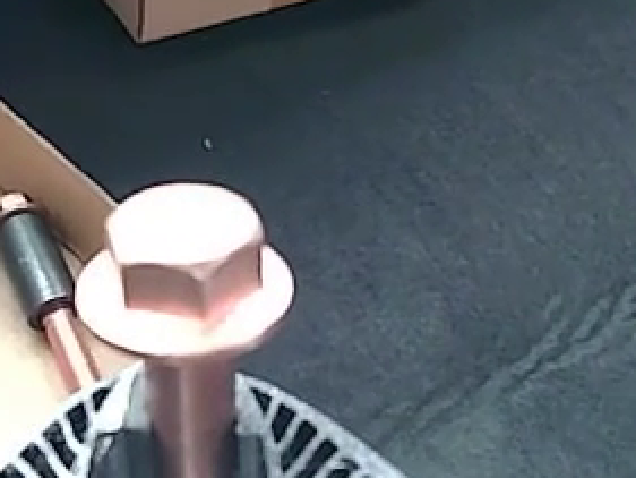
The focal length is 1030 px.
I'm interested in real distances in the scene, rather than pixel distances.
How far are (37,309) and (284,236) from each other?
0.277 ft

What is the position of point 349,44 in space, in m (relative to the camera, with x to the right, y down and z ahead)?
(0.012, -0.074, 0.393)

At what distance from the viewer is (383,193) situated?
35.3 centimetres

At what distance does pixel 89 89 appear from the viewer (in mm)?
347

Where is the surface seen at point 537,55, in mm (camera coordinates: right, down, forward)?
(88, -73, 419)

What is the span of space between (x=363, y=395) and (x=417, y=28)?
0.167 m

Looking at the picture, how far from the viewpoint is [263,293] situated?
0.107 metres

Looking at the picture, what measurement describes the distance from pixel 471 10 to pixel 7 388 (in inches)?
9.67

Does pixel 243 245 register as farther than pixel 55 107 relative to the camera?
No

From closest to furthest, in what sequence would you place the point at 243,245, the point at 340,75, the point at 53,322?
the point at 243,245 < the point at 53,322 < the point at 340,75

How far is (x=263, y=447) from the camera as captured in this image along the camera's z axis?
111 millimetres

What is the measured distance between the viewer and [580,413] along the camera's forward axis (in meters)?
0.323

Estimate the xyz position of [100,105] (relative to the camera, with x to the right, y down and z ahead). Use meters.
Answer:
(-0.073, -0.045, 0.344)

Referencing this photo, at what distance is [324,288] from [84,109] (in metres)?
0.101

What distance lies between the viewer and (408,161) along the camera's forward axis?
1.197 ft

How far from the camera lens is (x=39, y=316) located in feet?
0.938

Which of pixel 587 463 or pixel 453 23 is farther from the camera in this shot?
pixel 453 23

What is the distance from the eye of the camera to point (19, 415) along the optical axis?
0.914ft

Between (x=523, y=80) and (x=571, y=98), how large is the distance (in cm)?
2.0

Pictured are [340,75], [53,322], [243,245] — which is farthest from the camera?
[340,75]

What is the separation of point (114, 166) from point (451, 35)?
154 millimetres

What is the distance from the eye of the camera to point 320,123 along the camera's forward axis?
364mm
